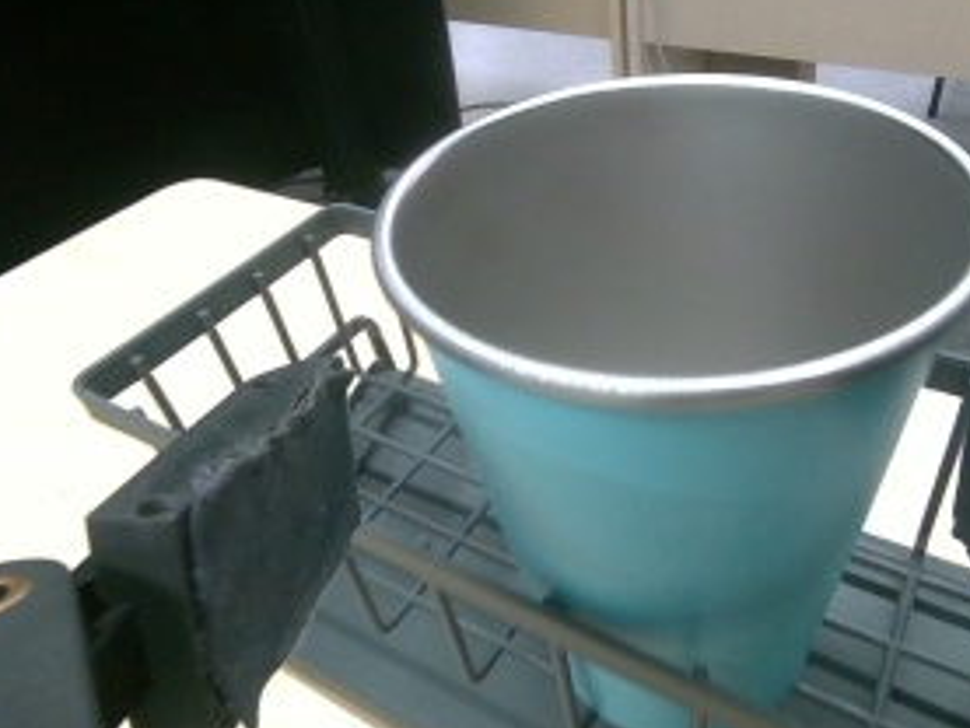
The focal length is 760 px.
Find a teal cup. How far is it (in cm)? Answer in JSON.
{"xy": [684, 253], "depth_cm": 15.3}
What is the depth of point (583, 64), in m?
2.109
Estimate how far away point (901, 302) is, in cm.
11.9
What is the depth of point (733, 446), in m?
0.082
